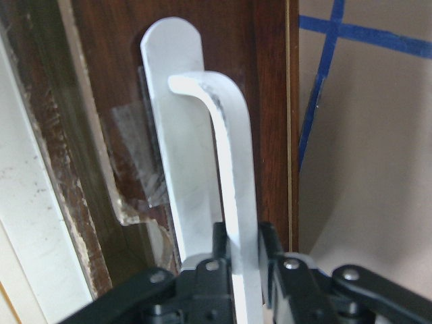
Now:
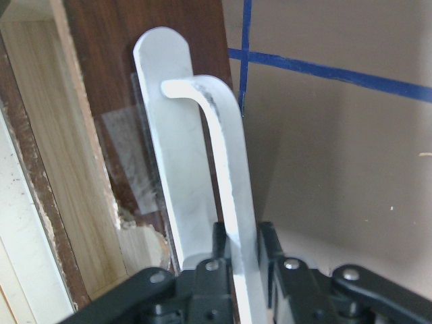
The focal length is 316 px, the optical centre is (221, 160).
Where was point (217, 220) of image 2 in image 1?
moved
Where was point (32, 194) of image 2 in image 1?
[63, 209]
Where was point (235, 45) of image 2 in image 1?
[321, 14]
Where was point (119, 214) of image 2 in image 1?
moved
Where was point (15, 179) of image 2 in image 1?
[39, 189]
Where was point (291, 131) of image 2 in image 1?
[389, 133]
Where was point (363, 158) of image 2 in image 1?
out of view
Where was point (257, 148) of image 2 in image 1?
[331, 148]
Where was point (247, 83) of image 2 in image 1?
[331, 65]
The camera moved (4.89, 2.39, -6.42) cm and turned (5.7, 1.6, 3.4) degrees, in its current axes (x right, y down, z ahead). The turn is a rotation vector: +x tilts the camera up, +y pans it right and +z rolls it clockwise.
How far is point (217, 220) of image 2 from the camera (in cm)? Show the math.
Match in image 1: it moved, so can't triangulate
Depth by eye: about 15.6 cm
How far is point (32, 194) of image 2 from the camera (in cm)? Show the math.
Match in image 1: (63, 209)
Lens distortion: small
Corrected for the turn = (63, 209) rotated by (-5.7, -1.6, -3.4) degrees = (52, 253)
Parallax in y = 253 - 194 = 59 px
Pixels from centre = 253 - 160 = 93 px
Depth = (focal length * move down - pixels from centre * move ahead) / parallax = (316 * 2.39 - 93 * (-6.42)) / 59 = (755.24 - (-597.06)) / 59 = 1352.3 / 59 = 22.9 cm
